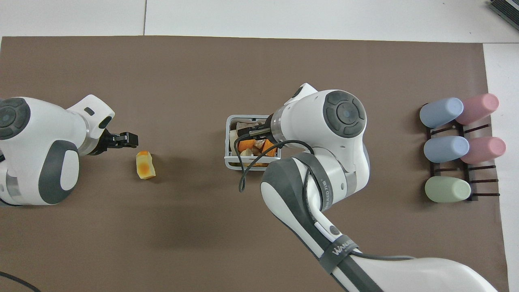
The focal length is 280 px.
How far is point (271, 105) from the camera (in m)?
0.897
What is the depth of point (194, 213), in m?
0.850
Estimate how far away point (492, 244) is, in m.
0.851
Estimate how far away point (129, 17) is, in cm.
93.8
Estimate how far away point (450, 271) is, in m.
0.332
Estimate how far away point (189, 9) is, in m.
0.941
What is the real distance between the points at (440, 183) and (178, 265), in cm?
79.9
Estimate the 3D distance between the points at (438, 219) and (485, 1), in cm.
77.6
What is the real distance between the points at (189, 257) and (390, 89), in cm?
82.2
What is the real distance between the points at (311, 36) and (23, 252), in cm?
111.4
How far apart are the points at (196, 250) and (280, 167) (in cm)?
54.4
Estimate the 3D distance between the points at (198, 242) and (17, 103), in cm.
57.9
